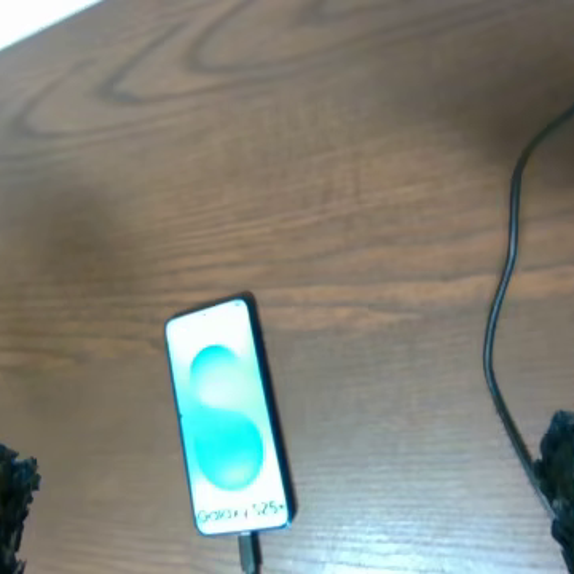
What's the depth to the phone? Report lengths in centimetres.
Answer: 36.2
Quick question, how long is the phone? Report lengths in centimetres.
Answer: 16.1
